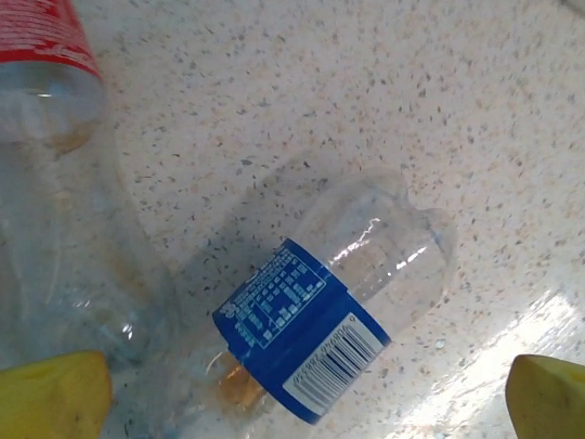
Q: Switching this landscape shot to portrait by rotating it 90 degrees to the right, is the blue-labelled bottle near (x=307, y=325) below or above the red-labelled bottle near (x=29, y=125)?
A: Below.
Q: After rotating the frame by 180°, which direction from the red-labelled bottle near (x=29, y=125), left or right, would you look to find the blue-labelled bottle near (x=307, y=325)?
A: Left.
